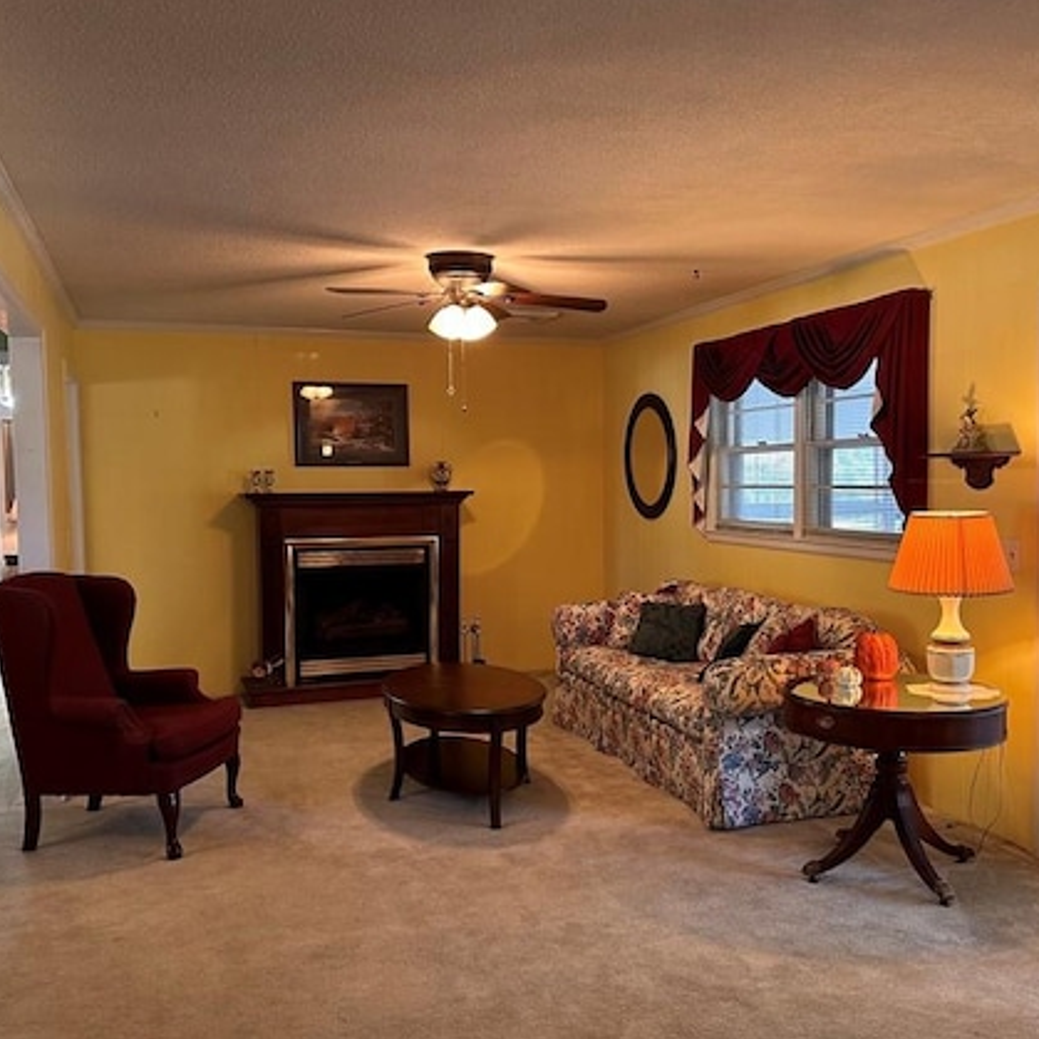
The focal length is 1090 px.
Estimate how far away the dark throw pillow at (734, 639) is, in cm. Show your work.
Edges: (713, 661), (761, 623)
True size ≈ 29.4 cm
Size in the image = √((761 − 713)² + (661 − 623)²) = 61 px
Distance from the camera = focal length × true size ÷ size in the image = 1090 × 29.4 ÷ 61 = 525.3 cm
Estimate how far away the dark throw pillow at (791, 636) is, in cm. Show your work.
Edges: (767, 650), (818, 631)
True size ≈ 22.8 cm
Size in the image = √((818 − 767)² + (650 − 631)²) = 54 px
Distance from the camera = focal length × true size ÷ size in the image = 1090 × 22.8 ÷ 54 = 460.2 cm
